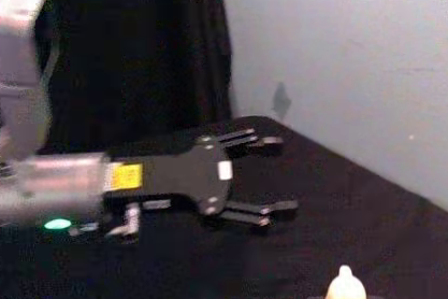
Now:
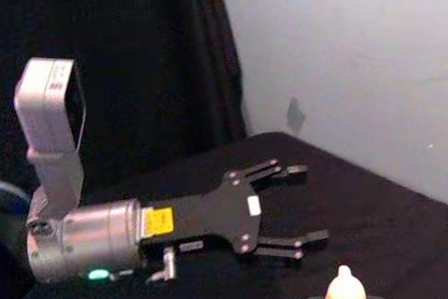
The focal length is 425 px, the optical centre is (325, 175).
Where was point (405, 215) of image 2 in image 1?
[379, 203]
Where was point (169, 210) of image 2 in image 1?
[138, 166]
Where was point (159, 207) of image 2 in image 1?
[128, 162]
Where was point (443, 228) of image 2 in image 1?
[414, 217]
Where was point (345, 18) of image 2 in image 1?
[338, 4]
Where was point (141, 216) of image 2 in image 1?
[108, 170]
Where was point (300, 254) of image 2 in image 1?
[266, 221]
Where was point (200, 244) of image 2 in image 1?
[166, 203]
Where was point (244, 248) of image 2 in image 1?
[210, 210]
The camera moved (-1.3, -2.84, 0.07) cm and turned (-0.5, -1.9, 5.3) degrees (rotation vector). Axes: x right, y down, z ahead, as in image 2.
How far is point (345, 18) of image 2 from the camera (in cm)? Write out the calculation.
Match in image 1: (338, 4)
Lens distortion: small
With the camera's turn undone = (338, 4) rotated by (0.5, 1.9, -5.3) degrees = (336, -2)
Disparity in y = -2 - 18 = -20 px
Pixels from centre = -2 - 175 = -177 px
Depth = (focal length · move down - pixels from centre · move ahead) / disparity = (425 · (-2.84) - (-177) · 0.07) / (-20) = (-1207 - (-12.39)) / (-20) = -1194.61 / (-20) = 59.7 cm
